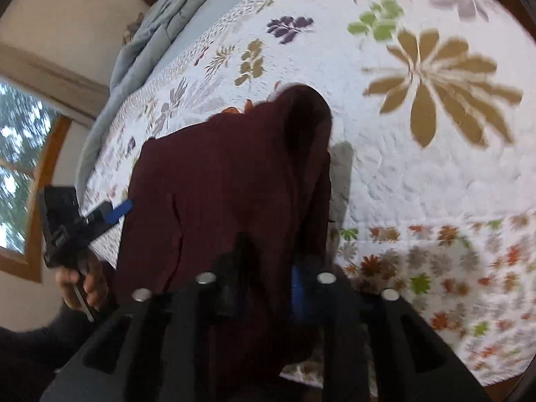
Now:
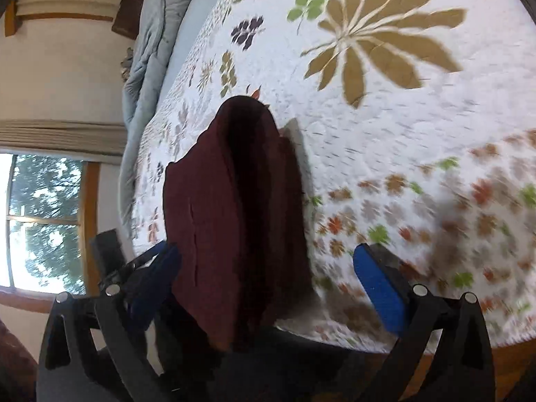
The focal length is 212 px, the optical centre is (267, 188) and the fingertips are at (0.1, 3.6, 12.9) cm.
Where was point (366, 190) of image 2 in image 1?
[417, 235]
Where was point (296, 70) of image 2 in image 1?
[352, 84]
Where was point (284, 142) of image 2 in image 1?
[327, 156]
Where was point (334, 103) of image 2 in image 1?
[398, 134]
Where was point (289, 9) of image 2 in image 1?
[350, 21]
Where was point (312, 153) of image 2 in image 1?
[358, 179]
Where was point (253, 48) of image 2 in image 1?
[295, 46]
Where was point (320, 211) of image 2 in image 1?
[353, 246]
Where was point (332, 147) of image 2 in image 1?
[385, 180]
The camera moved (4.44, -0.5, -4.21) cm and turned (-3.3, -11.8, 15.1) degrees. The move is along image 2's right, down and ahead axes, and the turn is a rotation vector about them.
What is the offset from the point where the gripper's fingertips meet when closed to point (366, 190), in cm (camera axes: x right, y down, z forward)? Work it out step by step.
Same point in image 1: (417, 235)
Lens distortion: too large to triangulate
Estimated depth: about 11.6 cm
Right of the camera: about 5.8 cm
Down from the camera: about 0.1 cm
From the fingertips = (right, down, depth) - fingertips = (5.8, 0.1, 11.6) - (0.1, 3.6, 12.9) = (5.7, -3.5, -1.3) cm
Is that point where the fingertips would close? no
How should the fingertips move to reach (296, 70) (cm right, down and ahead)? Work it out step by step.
Same point in image 1: (352, 84)
Lens distortion: significant, but it mostly cancels in the depth
Corrected for the turn = (352, 84) rotated by (3.3, 11.8, -15.1) degrees = (374, 29)
Shift in x = 374 - 296 = 78 px
Pixels from centre = 374 - 267 = 107 px
Depth = (focal length * move right - pixels from centre * move ahead) / shift = (212 * 4.44 - 107 * (-4.21)) / 78 = (941.28 - (-450.47)) / 78 = 1391.75 / 78 = 17.8 cm
Right of the camera: about 2.8 cm
Down from the camera: about -11.2 cm
From the fingertips = (right, down, depth) - fingertips = (2.8, -11.2, 17.8) - (0.1, 3.6, 12.9) = (2.7, -14.8, 4.9) cm
Is that point where the fingertips would close? no
